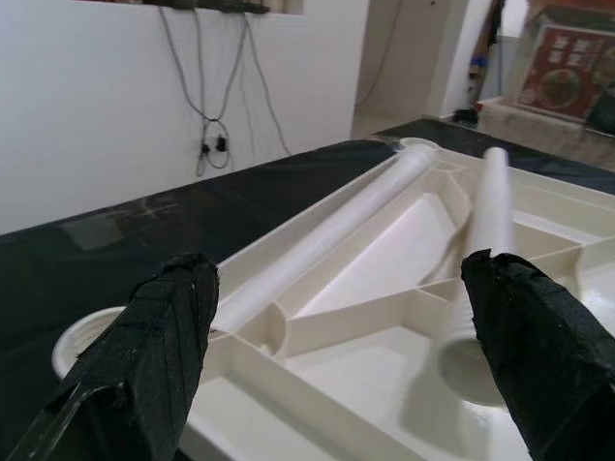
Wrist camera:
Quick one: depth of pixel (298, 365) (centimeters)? 21.7
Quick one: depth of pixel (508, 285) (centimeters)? 8.3
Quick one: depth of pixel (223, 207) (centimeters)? 38.8
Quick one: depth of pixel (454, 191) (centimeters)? 40.7
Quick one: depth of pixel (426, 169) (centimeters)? 43.3
